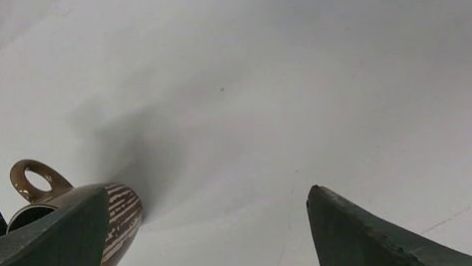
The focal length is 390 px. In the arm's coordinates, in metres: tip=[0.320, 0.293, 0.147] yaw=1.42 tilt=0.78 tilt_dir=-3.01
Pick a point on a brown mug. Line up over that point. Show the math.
Brown mug: at (124, 205)
Spot straight below the gripper: (260, 147)
Offset right in the picture ≈ -0.091 m
Offset up in the picture ≈ -0.039 m
Picture right, in the arm's axes = (cos(yaw), sin(yaw)) = (cos(1.42), sin(1.42)) = (0.150, 0.989)
Picture up, in the arm's axes = (-sin(yaw), cos(yaw)) = (-0.989, 0.150)
Move = offset right · picture right + offset up · picture up = -0.091 · (0.150, 0.989) + (-0.039) · (-0.989, 0.150) = (0.025, -0.096) m
Goal = tip + move = (0.320, 0.293) + (0.025, -0.096) = (0.345, 0.197) m
Length of the move = √(0.025² + (-0.096)²) = 0.099 m
Lined up to begin with (within 0.02 m)? 0.099 ≥ 0.02, so no
